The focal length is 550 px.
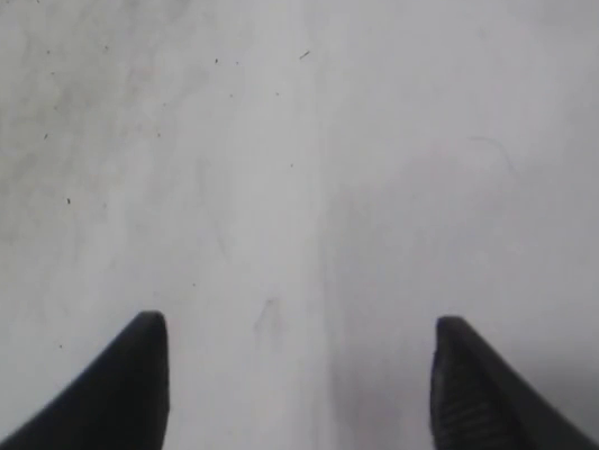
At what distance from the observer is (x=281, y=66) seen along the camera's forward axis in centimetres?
20.6

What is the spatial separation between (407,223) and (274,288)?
4.8 centimetres

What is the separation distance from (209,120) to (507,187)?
111 millimetres

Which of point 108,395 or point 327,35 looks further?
point 327,35

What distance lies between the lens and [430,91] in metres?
0.182

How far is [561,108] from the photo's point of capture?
0.544ft

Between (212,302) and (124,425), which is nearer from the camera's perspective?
(124,425)

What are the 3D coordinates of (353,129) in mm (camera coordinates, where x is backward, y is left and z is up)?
(-189, -19, 33)

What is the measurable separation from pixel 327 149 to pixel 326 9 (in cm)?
5.7

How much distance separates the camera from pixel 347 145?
188 mm

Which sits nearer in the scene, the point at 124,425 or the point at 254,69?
the point at 124,425

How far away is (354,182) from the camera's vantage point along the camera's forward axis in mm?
184

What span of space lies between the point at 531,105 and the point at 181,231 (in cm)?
12.6

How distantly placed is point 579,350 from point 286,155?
108mm

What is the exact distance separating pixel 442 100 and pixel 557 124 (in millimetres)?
36

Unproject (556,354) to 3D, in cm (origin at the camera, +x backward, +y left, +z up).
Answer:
(-15.0, -6.9, -3.4)

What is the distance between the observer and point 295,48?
0.678 ft

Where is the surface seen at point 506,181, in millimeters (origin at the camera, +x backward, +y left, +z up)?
(-166, -62, 13)

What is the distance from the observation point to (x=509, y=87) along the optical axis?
0.173 meters

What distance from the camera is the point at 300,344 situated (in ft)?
0.579

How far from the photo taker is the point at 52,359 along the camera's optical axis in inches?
8.29
